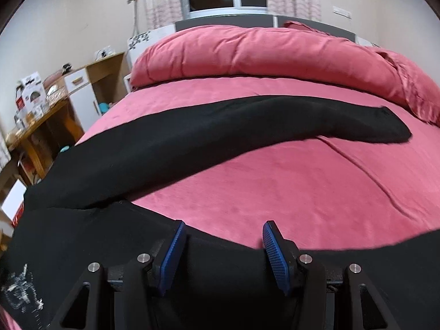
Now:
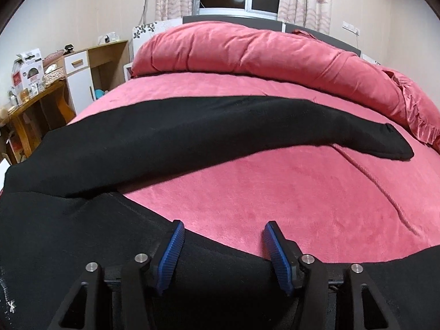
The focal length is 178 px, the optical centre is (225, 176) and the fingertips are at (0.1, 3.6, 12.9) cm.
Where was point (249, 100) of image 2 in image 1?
[238, 104]
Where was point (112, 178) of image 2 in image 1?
[120, 188]
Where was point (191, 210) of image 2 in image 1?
[185, 209]
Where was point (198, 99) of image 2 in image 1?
[192, 108]
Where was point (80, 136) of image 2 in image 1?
[89, 154]
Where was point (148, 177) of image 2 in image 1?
[150, 184]
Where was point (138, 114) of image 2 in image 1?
[139, 127]
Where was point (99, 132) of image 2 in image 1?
[105, 150]
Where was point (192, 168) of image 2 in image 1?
[187, 173]
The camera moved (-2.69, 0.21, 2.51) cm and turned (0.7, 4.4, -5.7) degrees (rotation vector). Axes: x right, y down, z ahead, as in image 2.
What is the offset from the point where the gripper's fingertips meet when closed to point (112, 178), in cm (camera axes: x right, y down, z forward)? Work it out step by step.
In image 1: (120, 188)
Lens distortion: too large to triangulate
Depth ~ 13.8 cm
Right of the camera ~ -10.3 cm
Down from the camera ~ 0.2 cm
Offset = (right, down, depth) - fingertips = (-10.3, 0.2, 13.8) - (0.1, 3.6, 12.9) = (-10.4, -3.4, 0.9) cm
Between the fingers? no
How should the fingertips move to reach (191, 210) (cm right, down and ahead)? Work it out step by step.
In image 1: (185, 209)
Lens distortion: small
With the camera's turn undone = (185, 209) rotated by (-0.7, -4.4, 5.7) degrees = (167, 207)
Parallax in x = 167 - 191 = -24 px
Pixels from centre = 167 - 225 = -58 px
Depth = (focal length * move right - pixels from centre * move ahead) / parallax = (178 * (-2.69) - (-58) * 2.51) / (-24) = (-478.82 - (-145.58)) / (-24) = -333.24 / (-24) = 13.9 cm
Right of the camera ~ -2.8 cm
Down from the camera ~ 2.7 cm
Offset = (right, down, depth) - fingertips = (-2.8, 2.7, 13.9) - (0.1, 3.6, 12.9) = (-2.9, -0.9, 1.0) cm
Between the fingers? maybe
